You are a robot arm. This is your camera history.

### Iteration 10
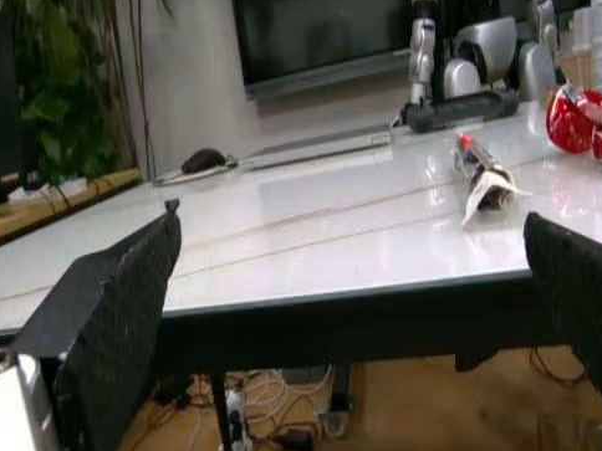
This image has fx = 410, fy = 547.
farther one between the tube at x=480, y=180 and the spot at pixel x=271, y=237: spot at pixel x=271, y=237

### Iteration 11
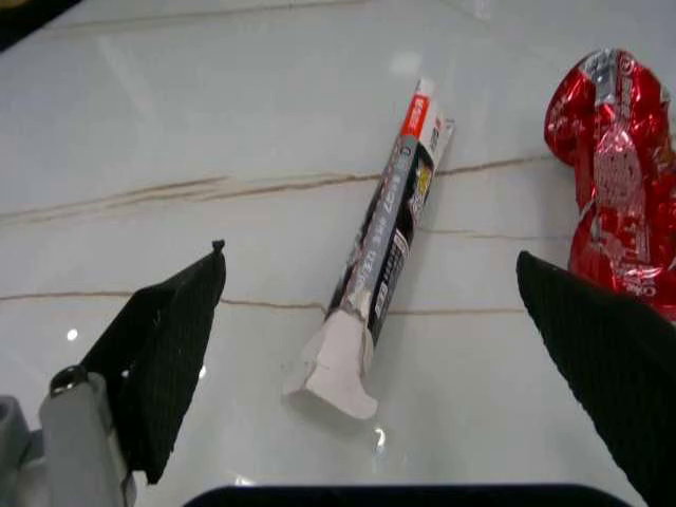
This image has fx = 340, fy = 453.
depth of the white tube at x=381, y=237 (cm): 19.7
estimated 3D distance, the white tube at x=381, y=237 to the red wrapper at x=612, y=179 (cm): 12.2
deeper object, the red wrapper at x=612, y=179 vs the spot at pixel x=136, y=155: spot at pixel x=136, y=155

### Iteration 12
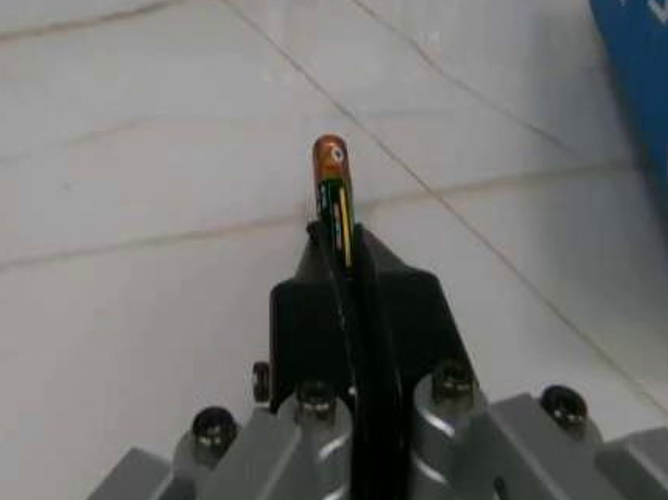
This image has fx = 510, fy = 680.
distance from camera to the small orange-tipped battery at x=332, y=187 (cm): 14.0
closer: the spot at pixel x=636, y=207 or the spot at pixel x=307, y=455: spot at pixel x=307, y=455
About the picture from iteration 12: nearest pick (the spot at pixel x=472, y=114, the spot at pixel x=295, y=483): spot at pixel x=295, y=483

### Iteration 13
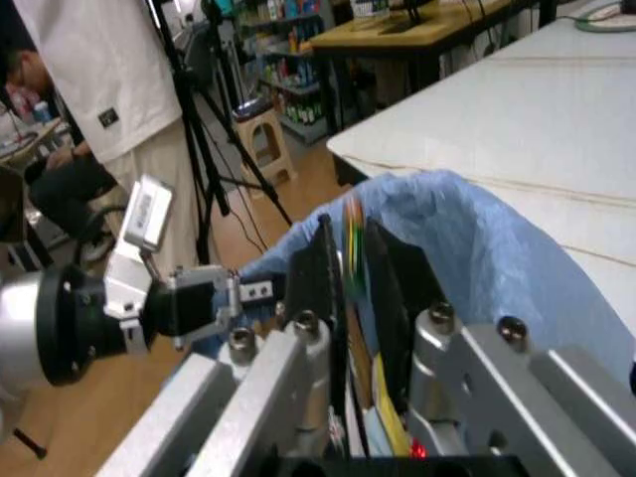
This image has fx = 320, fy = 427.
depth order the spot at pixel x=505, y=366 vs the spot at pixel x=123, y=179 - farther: spot at pixel x=123, y=179
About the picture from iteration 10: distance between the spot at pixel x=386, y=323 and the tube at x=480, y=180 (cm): 12.5

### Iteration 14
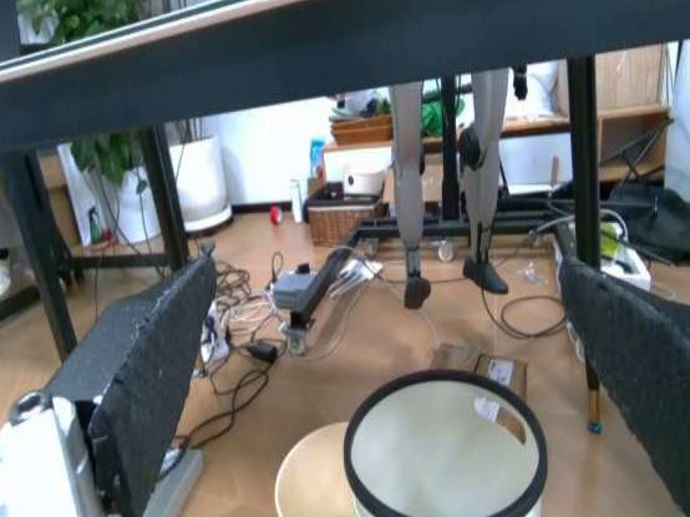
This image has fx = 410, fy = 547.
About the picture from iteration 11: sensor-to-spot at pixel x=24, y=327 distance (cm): 24.0
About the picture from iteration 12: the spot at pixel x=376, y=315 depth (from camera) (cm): 10.9
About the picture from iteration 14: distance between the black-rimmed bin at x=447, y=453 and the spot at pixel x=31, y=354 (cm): 201.1
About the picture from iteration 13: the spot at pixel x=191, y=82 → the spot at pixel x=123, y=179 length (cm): 34.9
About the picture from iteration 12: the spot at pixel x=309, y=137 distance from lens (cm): 18.3
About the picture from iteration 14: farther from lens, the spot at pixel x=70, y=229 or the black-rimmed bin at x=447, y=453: spot at pixel x=70, y=229
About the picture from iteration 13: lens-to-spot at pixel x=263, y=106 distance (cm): 248.5
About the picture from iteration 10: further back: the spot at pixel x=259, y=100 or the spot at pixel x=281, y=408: spot at pixel x=259, y=100
